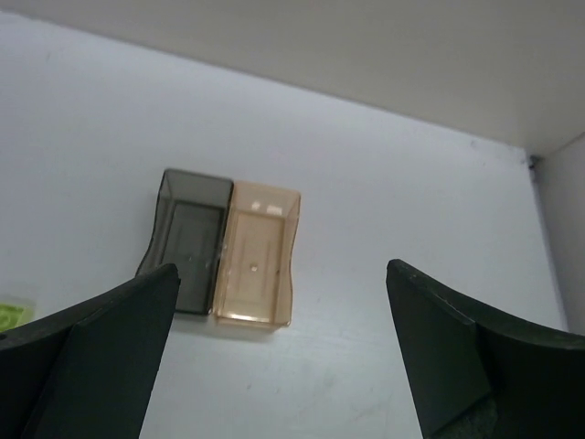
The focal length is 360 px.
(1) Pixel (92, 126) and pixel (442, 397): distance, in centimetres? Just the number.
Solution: 52.6
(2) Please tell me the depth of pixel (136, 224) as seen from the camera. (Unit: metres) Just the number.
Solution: 0.441
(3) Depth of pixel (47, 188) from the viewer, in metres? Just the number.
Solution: 0.433
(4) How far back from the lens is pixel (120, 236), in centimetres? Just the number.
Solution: 43.1
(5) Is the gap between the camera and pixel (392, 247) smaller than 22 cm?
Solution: Nope
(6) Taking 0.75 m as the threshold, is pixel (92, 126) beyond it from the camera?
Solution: Nope
